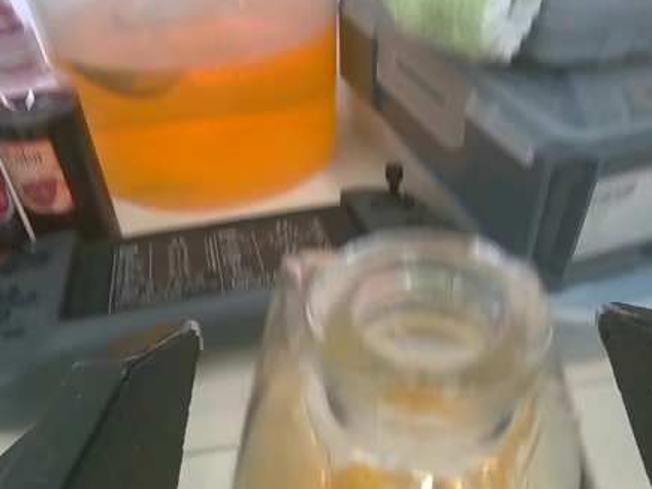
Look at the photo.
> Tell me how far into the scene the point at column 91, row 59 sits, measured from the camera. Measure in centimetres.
approximately 29.5 cm
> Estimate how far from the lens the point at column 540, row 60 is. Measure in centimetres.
approximately 23.9 cm
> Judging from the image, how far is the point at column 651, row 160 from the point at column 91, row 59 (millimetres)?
approximately 254 mm
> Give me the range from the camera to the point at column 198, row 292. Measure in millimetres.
approximately 234 mm
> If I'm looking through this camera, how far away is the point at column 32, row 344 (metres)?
approximately 0.205 m
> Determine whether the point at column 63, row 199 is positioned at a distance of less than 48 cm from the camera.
yep
